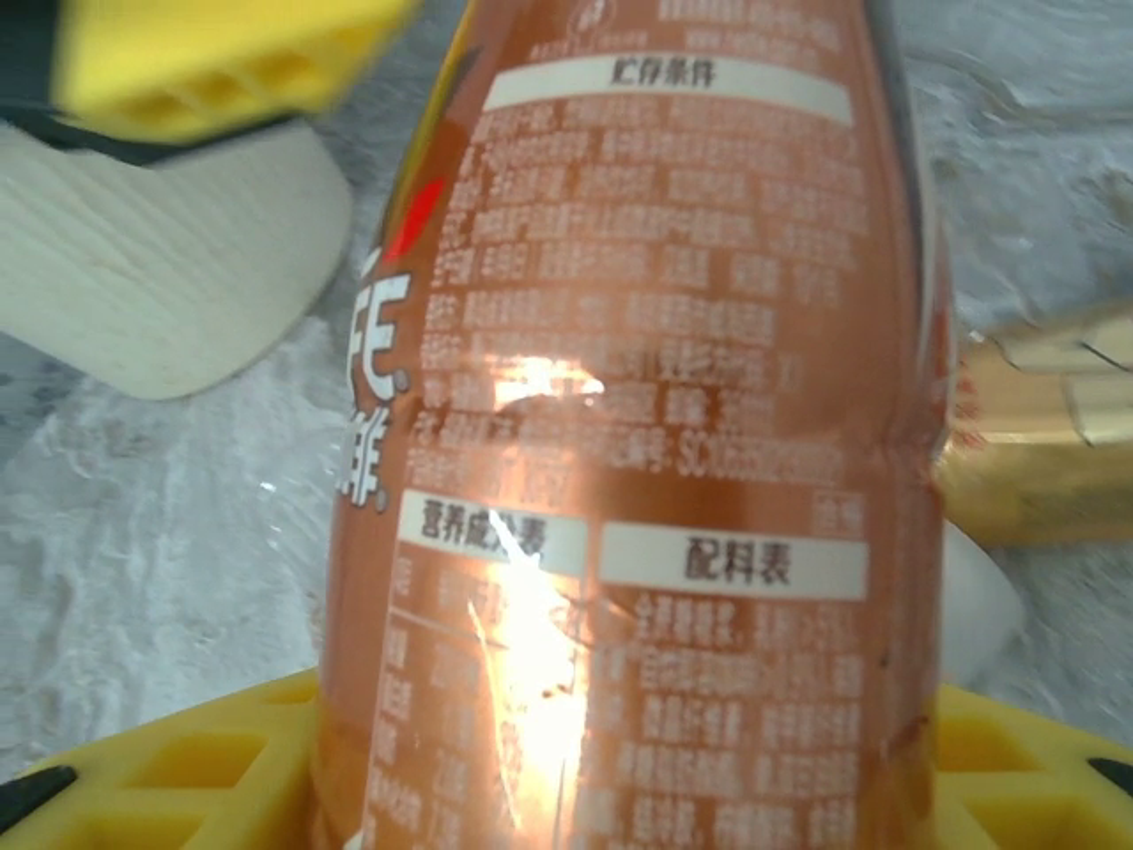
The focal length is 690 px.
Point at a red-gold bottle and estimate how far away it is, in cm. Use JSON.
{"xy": [634, 558], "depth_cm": 5.0}
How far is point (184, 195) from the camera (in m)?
0.35
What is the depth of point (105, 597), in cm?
38.2
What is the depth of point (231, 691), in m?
0.32
